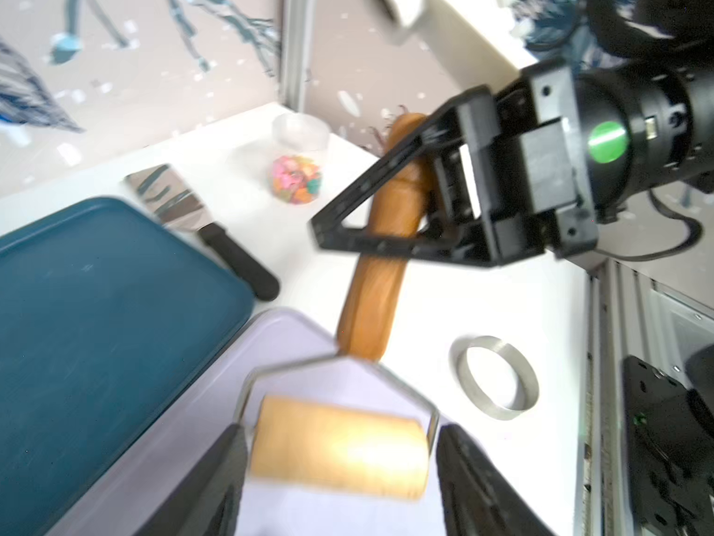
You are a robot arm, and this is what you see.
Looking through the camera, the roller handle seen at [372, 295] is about 15.5 cm away.
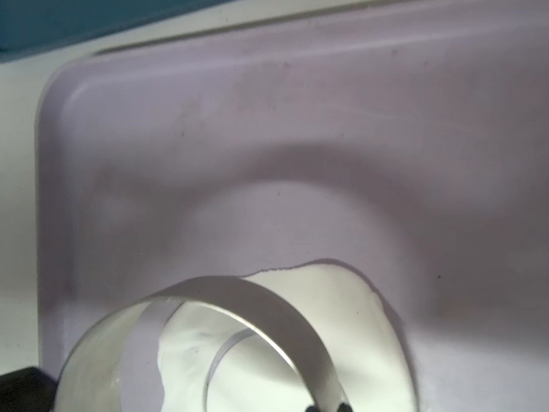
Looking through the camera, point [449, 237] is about 12.5 cm away.
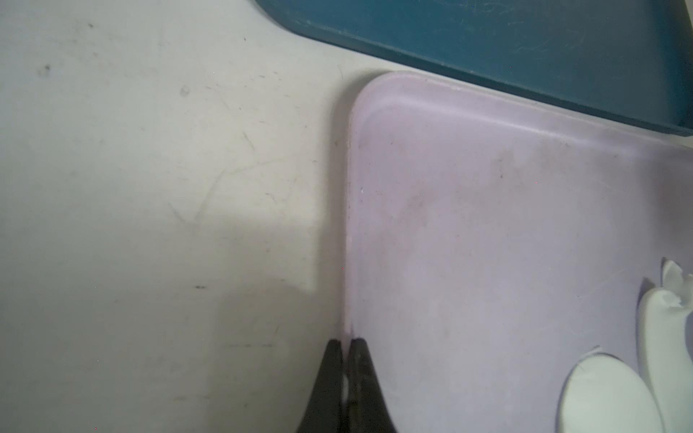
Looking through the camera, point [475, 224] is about 11.9 cm away.
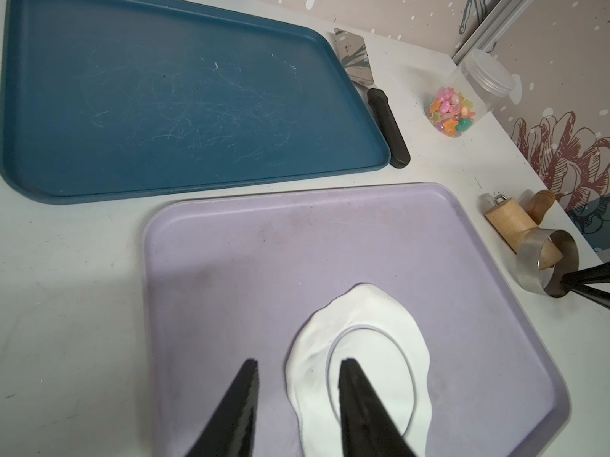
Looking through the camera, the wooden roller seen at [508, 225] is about 35.4 cm away.
